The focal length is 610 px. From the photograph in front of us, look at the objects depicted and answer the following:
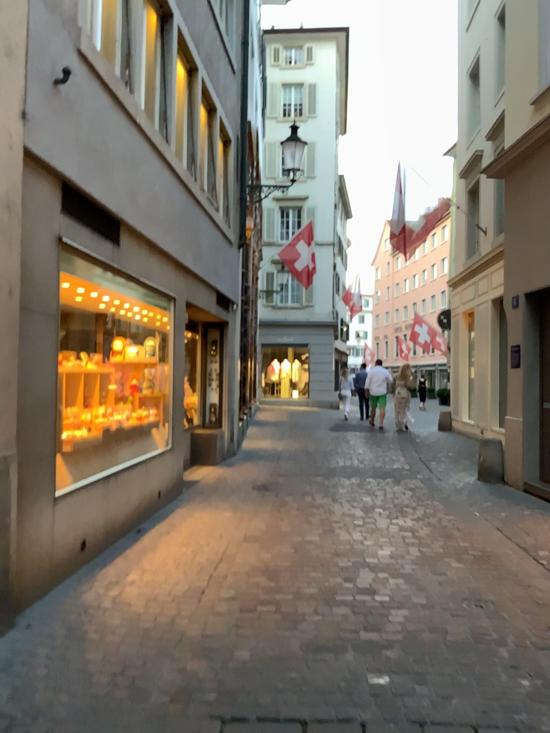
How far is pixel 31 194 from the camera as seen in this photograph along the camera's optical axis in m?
3.31

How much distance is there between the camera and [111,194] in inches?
181

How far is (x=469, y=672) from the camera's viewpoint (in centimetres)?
280

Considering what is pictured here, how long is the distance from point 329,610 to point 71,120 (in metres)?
3.39

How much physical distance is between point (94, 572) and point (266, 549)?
4.34 ft

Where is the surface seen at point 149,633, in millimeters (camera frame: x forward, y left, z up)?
(3203, 652, -1433)

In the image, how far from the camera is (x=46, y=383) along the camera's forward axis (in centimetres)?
336

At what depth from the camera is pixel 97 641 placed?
3055 millimetres

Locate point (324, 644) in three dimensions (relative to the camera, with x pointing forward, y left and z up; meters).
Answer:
(3.10, -0.25, -1.44)

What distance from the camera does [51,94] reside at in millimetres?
3588

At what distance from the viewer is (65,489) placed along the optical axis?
395cm

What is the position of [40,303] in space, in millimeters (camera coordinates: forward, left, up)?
(3334, 1271, 299)

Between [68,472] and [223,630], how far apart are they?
5.22ft

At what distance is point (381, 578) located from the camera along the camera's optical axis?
4.08 m

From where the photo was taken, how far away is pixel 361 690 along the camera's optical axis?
8.69ft

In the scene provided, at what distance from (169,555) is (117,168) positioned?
293cm

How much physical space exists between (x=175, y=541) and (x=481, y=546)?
7.90 feet

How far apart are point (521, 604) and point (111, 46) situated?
4.72 m
